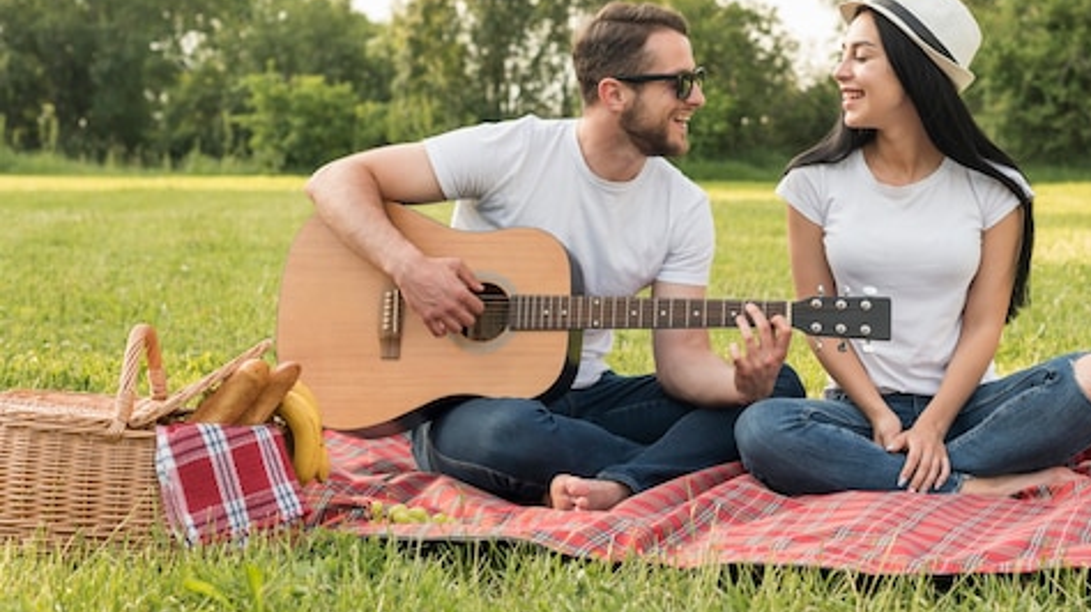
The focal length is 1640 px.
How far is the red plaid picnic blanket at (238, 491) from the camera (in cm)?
370.7
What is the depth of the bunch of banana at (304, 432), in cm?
402.3
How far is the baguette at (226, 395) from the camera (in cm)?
389.6
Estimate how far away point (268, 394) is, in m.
3.951
